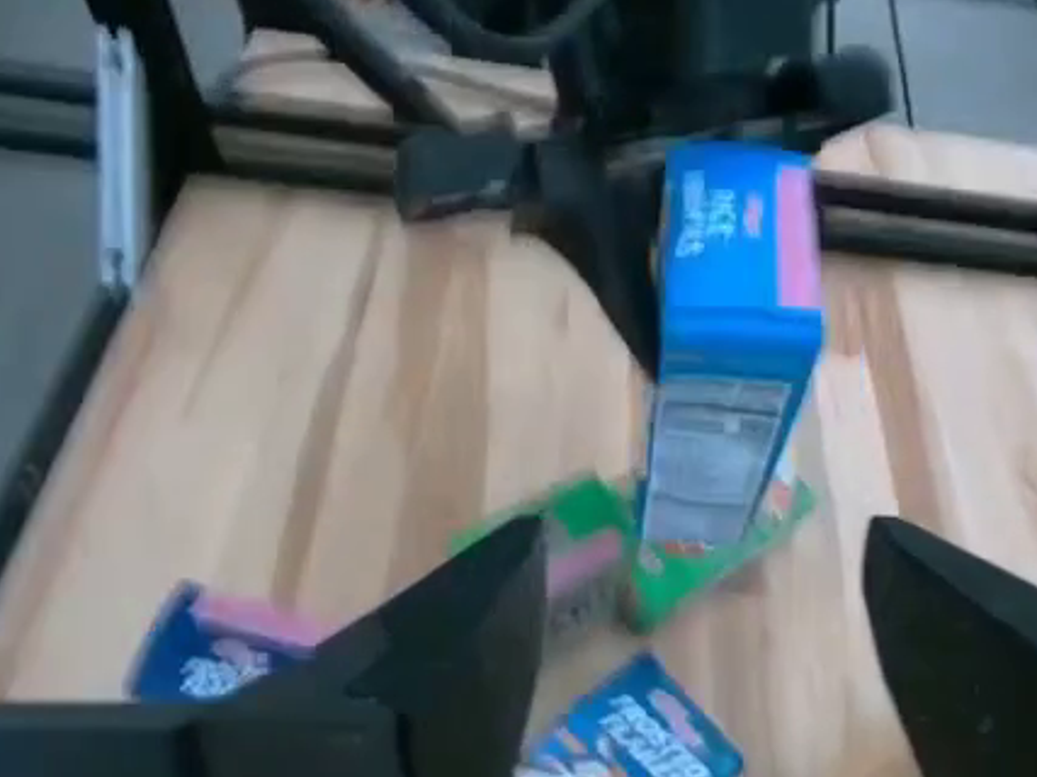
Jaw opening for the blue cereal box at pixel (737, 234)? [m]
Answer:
0.040 meters
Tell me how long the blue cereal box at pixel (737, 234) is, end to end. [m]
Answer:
0.134 meters
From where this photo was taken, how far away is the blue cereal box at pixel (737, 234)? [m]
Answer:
0.218 meters
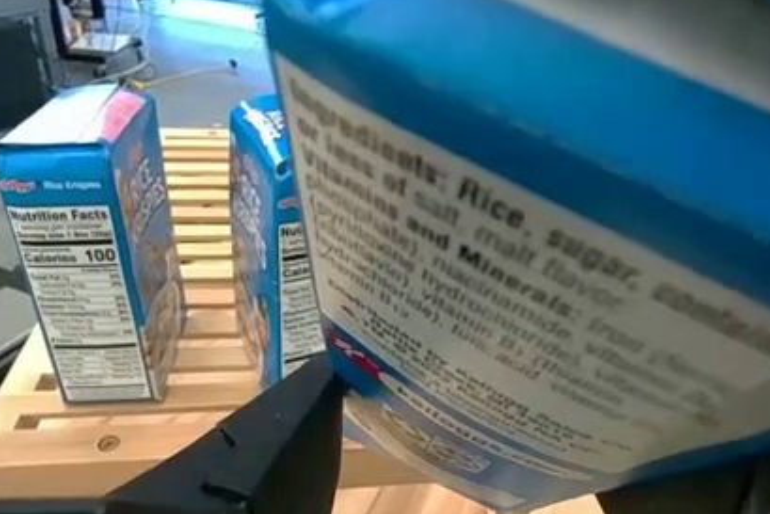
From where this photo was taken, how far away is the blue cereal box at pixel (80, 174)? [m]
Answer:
0.213 meters
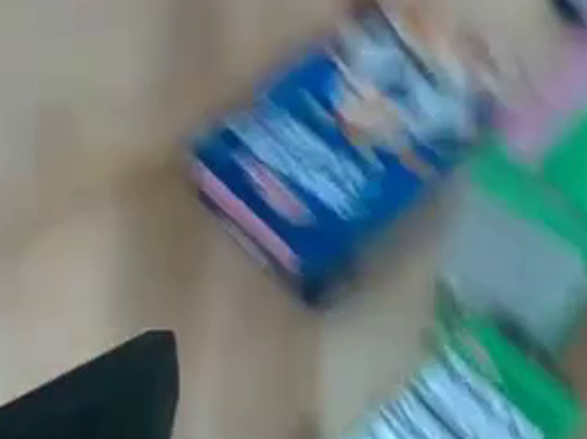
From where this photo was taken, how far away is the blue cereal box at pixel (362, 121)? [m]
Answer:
0.290 meters
